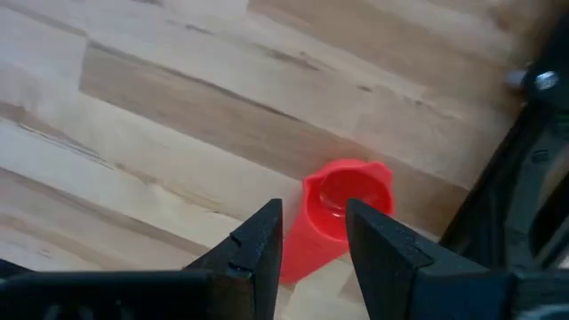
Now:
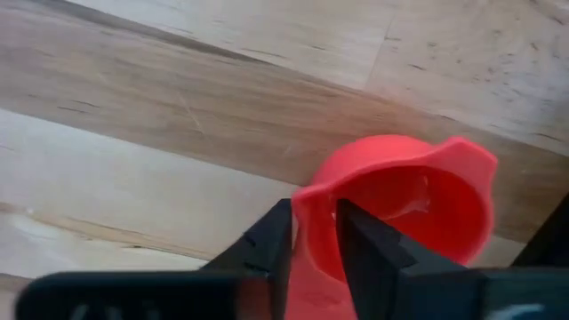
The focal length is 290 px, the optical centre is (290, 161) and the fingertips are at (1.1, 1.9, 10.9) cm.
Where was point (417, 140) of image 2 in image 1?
[361, 161]
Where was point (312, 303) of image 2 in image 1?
[306, 246]
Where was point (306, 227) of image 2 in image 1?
[306, 198]
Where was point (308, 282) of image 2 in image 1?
[306, 231]
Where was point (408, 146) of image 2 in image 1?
[355, 162]
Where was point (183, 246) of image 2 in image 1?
[241, 214]
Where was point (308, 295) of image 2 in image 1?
[305, 239]
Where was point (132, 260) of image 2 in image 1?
[210, 221]
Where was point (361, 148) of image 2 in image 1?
[335, 163]
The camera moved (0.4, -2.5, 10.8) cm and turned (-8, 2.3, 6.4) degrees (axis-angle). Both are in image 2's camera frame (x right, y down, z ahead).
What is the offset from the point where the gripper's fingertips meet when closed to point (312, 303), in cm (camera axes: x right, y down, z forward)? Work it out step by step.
Match in image 1: (306, 246)
Lens distortion: small
With the camera's turn undone = (306, 246) rotated by (8, -2.3, -6.4) degrees = (301, 202)
Parallax in y = 202 − 303 = -101 px
Pixels from centre = 202 − 161 = 41 px
Depth = (focal length × move down − pixels from centre × move ahead) / parallax = (290 × (-2.5) − 41 × 10.8) / (-101) = (-725 − 442.8) / (-101) = -1167.8 / (-101) = 11.6 cm
Right of the camera = (x − centre x) × depth / focal length = (312 − 290) × 11.6 / 290 = 0.9 cm
Down from the camera = (y − centre y) × depth / focal length = (303 − 161) × 11.6 / 290 = 5.7 cm
Offset = (right, down, depth) − fingertips = (0.9, 5.7, 11.6) − (1.1, 1.9, 10.9) = (-0.2, 3.8, 0.7) cm
Is that point where the fingertips would close? no
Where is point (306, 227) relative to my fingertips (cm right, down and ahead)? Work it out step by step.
Match in image 1: (306, 198)
Lens distortion: small
With the camera's turn undone = (306, 198) rotated by (8, -2.3, -6.4) degrees = (296, 156)
Parallax in y = 156 − 227 = -71 px
Pixels from centre = 156 − 161 = -5 px
Depth = (focal length × move down − pixels from centre × move ahead) / parallax = (290 × (-2.5) − (-5) × 10.8) / (-71) = (-725 − (-54)) / (-71) = -671 / (-71) = 9.5 cm
Right of the camera = (x − centre x) × depth / focal length = (306 − 290) × 9.5 / 290 = 0.5 cm
Down from the camera = (y − centre y) × depth / focal length = (227 − 161) × 9.5 / 290 = 2.2 cm
Offset = (right, down, depth) − fingertips = (0.5, 2.2, 9.5) − (1.1, 1.9, 10.9) = (-0.6, 0.3, -1.4) cm
Is that point where the fingertips would close? yes
